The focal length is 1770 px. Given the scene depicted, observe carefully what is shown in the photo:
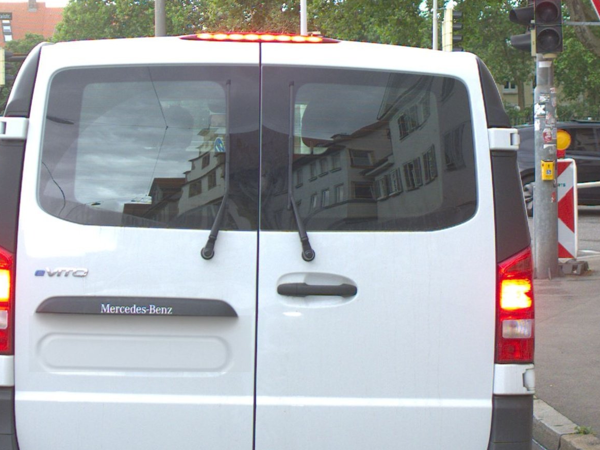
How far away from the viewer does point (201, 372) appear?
17.8 feet

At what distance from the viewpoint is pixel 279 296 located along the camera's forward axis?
543 centimetres

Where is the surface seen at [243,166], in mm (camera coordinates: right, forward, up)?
(-177, 5486, 182)

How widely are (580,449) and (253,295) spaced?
11.7 feet

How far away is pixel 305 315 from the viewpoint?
17.8 feet

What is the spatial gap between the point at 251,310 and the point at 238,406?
304 mm

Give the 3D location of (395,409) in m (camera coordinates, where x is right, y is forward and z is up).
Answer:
(0.30, 5.49, -0.56)

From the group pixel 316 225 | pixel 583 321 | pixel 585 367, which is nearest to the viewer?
pixel 316 225

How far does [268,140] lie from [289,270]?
40cm

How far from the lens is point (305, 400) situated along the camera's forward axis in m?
5.45

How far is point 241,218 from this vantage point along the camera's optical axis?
5.45 meters

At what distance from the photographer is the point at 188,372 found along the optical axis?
5.43 m

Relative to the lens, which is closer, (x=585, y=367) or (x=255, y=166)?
(x=255, y=166)

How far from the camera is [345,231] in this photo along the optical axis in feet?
18.0

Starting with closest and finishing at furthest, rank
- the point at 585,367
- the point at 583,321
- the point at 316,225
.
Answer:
the point at 316,225
the point at 585,367
the point at 583,321

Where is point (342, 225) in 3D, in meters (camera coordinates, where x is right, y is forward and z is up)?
(0.13, 5.43, 0.00)

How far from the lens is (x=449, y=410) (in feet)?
18.1

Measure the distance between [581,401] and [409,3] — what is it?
40.4 metres

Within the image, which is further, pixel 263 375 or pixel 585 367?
pixel 585 367

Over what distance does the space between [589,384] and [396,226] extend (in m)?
5.37

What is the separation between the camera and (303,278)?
545 cm

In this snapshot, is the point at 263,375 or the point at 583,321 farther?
the point at 583,321

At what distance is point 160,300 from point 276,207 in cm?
46
